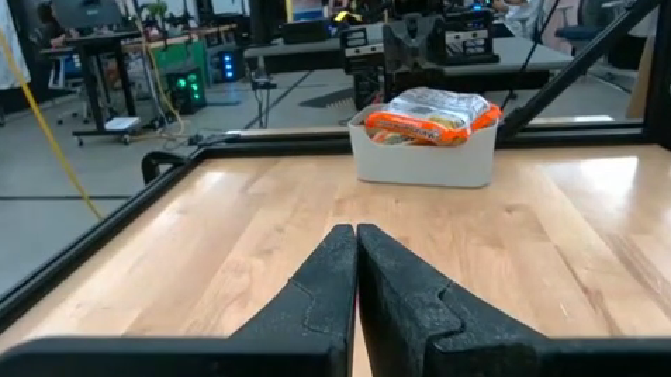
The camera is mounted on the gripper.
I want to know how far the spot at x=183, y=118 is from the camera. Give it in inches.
176.8
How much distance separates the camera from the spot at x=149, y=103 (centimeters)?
460.8
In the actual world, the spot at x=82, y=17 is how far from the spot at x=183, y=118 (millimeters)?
1271
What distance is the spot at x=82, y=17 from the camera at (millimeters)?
3597
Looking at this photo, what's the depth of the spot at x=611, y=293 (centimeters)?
37.8
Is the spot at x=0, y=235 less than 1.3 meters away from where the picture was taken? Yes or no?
No
